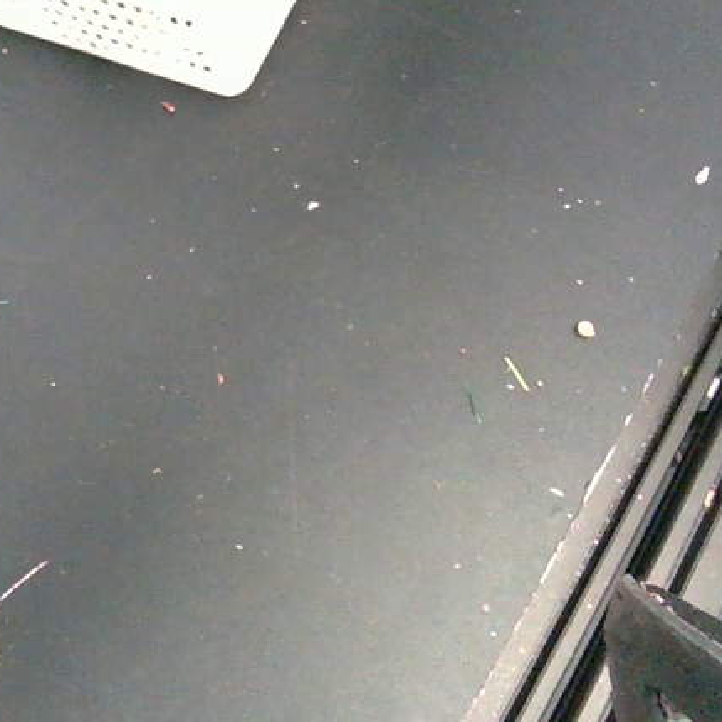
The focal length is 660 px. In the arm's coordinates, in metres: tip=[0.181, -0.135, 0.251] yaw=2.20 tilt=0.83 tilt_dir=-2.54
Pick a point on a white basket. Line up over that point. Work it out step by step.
White basket: pixel (205, 41)
Spot straight below the gripper: (291, 645)
Gap right in the picture ≈ -0.055 m
Gap up in the picture ≈ 0.323 m
Picture right, in the arm's axes = (cos(yaw), sin(yaw)) = (cos(2.20), sin(2.20)) = (-0.589, 0.808)
Picture up, in the arm's axes = (-sin(yaw), cos(yaw)) = (-0.808, -0.589)
Move = gap right × picture right + gap up × picture up = -0.055 × (-0.589, 0.808) + 0.323 × (-0.808, -0.589) = (-0.229, -0.235) m
Goal = tip + move = (0.181, -0.135) + (-0.229, -0.235) = (-0.048, -0.370) m
Length of the move = √((-0.229)² + (-0.235)²) = 0.328 m
Lined up to begin with (within 0.02 m)? 0.328 ≥ 0.02, so no
